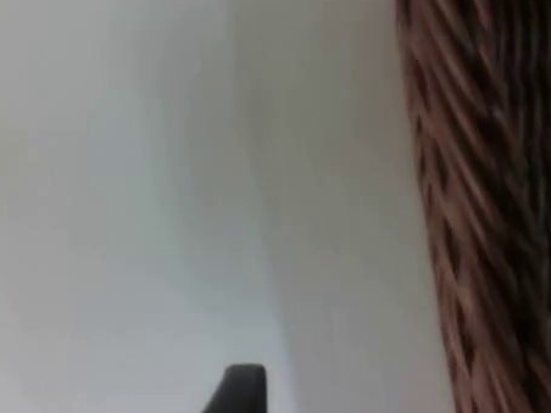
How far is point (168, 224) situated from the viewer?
0.203 meters

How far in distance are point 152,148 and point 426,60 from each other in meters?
0.084

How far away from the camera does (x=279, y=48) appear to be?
0.707 feet

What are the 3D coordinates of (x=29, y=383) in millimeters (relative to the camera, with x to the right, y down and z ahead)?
(-62, 45, 191)

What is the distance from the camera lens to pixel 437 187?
0.221 meters

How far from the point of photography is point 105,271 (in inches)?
7.79

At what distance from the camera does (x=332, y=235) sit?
21.6 centimetres

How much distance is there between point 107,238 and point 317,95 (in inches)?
2.85

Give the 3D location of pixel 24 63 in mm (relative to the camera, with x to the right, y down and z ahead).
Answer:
(-65, -37, 195)

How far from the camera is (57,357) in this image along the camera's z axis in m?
0.193

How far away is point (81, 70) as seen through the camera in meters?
0.199

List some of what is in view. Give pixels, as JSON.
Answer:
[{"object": "basket", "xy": [526, 208]}]

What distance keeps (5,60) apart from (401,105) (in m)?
0.112

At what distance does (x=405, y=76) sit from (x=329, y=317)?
0.249 feet

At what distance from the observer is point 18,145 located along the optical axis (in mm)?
194
